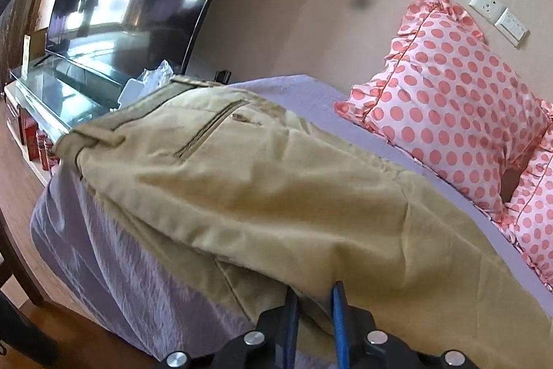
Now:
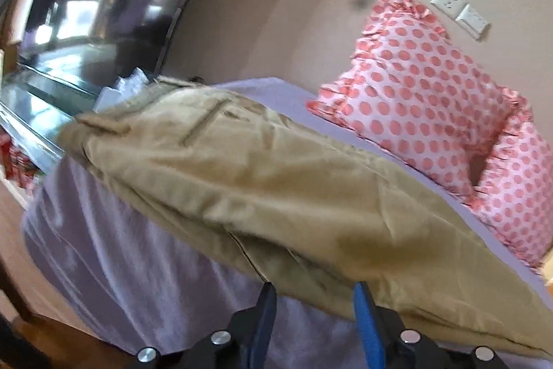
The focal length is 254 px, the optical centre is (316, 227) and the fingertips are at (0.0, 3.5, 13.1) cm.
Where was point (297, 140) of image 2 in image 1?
[315, 148]
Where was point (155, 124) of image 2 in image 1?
[154, 132]
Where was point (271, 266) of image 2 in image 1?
[262, 304]
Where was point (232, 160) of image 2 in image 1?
[232, 174]
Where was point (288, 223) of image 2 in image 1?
[287, 253]
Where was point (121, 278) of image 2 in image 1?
[119, 289]
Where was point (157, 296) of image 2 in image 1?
[152, 310]
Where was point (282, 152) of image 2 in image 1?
[296, 163]
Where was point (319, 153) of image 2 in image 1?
[340, 164]
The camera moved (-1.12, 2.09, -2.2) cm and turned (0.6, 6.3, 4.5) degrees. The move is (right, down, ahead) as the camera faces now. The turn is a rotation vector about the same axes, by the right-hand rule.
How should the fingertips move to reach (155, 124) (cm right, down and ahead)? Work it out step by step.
Same point in image 1: (154, 132)
Lens distortion: significant, but it mostly cancels in the depth
Without the rotation = (154, 132) rotated by (-0.6, -6.3, -4.5) degrees = (105, 142)
Shift in x = 105 − 155 = -50 px
Pixels from centre = 105 − 316 = -211 px
Depth = (focal length × move right − pixels from centre × move ahead) ÷ shift = (254 × (-1.12) − (-211) × (-2.2)) ÷ (-50) = (-284.48 − 464.2) ÷ (-50) = -748.68 ÷ (-50) = 15.0 cm
Right of the camera ≈ -12.0 cm
Down from the camera ≈ -7.7 cm
Offset = (right, down, depth) − fingertips = (-12.0, -7.7, 15.0) − (0.0, 3.5, 13.1) = (-12.0, -11.2, 1.9) cm
Between the fingers? no
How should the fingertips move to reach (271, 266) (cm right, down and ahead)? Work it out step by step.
Same point in image 1: (262, 304)
Lens distortion: too large to triangulate
Estimated depth ≈ 13.7 cm
Right of the camera = (x − centre x) × depth ÷ focal length = (271 − 316) × 13.7 ÷ 254 = -2.4 cm
Down from the camera = (y − centre y) × depth ÷ focal length = (266 − 227) × 13.7 ÷ 254 = 2.1 cm
Offset = (right, down, depth) − fingertips = (-2.4, 2.1, 13.7) − (0.0, 3.5, 13.1) = (-2.4, -1.4, 0.6) cm
Between the fingers? maybe
